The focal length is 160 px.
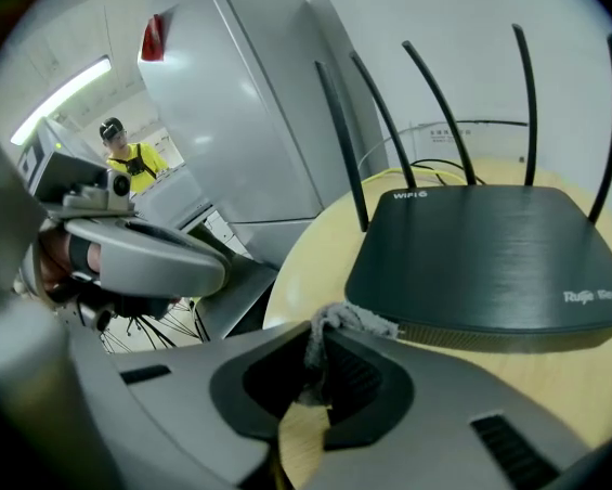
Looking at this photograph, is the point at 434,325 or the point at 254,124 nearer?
the point at 434,325

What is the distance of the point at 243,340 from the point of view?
0.077 meters

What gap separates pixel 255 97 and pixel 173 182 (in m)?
0.642

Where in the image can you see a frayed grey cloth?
(348, 319)

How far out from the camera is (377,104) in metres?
0.143

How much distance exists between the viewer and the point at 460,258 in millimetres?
90

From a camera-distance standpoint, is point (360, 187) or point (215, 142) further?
point (215, 142)

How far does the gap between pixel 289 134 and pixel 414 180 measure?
0.833ft

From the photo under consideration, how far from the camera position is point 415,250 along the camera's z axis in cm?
11.6

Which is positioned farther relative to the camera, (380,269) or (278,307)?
(278,307)

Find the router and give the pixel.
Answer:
[492, 267]

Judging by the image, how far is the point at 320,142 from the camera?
0.378m

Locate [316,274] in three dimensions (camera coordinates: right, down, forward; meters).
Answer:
(0.014, 0.038, 0.206)

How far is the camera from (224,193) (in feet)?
1.728

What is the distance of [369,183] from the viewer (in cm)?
34.1

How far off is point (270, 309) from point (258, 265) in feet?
1.867

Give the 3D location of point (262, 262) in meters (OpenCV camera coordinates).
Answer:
(-0.214, 0.089, 0.797)

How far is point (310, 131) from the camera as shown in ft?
1.126

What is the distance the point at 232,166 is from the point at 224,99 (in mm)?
176
